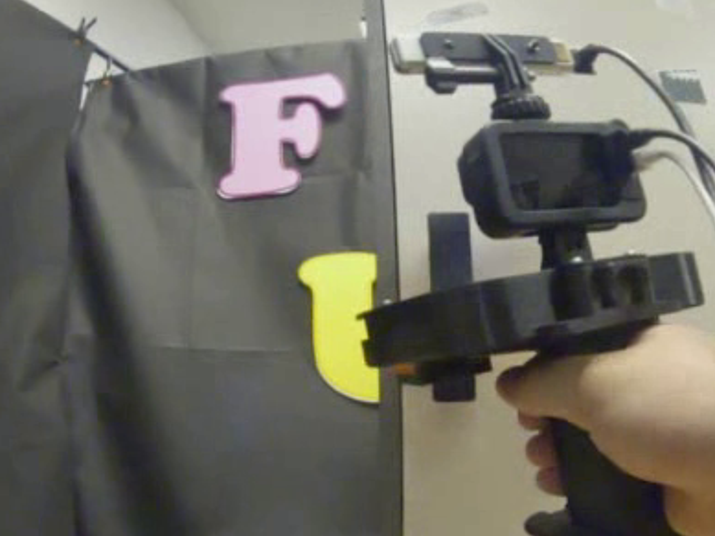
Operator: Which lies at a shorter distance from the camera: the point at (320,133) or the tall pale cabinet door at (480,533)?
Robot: The tall pale cabinet door at (480,533)
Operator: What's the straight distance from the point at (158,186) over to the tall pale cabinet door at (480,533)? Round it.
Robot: Approx. 1.14 m
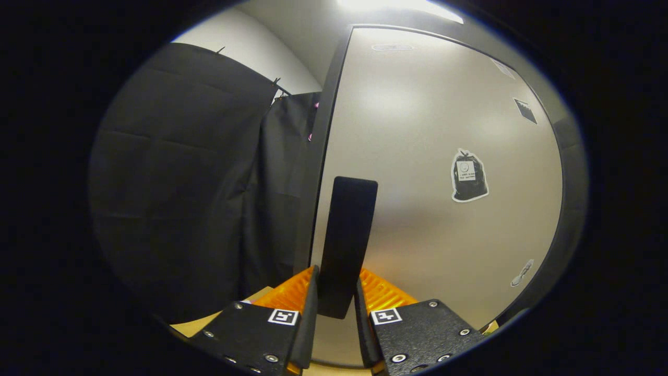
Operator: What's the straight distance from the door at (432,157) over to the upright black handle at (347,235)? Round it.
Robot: Approx. 0.11 m
